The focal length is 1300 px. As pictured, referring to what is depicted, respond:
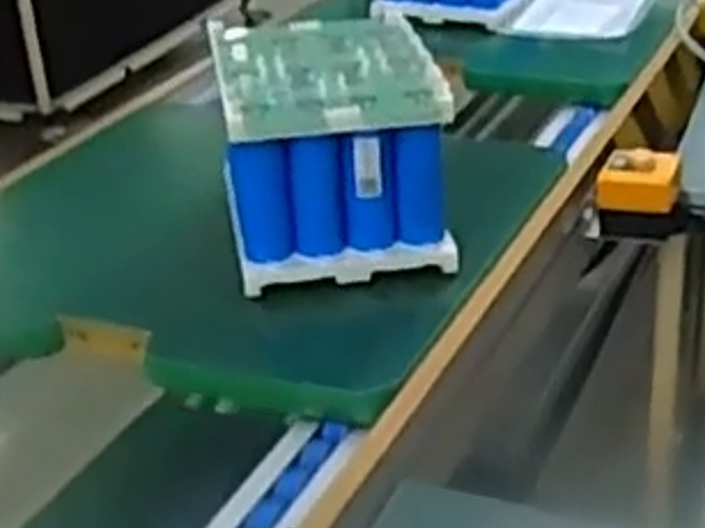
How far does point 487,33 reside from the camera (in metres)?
1.628

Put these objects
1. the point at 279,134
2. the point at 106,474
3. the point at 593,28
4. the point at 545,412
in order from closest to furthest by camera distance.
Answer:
the point at 279,134
the point at 545,412
the point at 106,474
the point at 593,28

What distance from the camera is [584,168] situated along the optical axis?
124.7 centimetres

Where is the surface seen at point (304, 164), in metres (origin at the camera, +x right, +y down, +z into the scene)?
(-0.037, -0.078, 1.027)

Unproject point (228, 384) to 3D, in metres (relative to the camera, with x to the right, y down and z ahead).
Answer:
(-0.088, 0.086, 0.939)

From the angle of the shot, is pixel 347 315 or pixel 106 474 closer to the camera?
pixel 347 315

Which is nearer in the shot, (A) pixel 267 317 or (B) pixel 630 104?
(A) pixel 267 317

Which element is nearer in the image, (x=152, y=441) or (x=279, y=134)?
(x=279, y=134)

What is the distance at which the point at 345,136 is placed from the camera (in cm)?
100.4

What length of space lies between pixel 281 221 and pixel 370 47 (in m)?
0.182

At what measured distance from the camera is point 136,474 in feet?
4.876

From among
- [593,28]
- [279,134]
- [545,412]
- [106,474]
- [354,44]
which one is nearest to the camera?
[279,134]

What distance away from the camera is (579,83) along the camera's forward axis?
5.078ft

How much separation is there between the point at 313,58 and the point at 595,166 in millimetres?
317

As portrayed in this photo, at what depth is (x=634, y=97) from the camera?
139.0 centimetres

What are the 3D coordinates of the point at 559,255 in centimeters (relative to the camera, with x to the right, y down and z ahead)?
(19.5, -0.8, 121.7)

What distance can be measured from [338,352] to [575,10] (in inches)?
31.61

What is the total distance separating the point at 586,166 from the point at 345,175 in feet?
1.043

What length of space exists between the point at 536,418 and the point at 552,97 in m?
0.435

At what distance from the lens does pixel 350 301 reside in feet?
3.467

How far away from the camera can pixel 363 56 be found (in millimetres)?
1094

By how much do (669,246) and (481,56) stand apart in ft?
1.370

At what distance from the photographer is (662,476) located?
54.59 inches
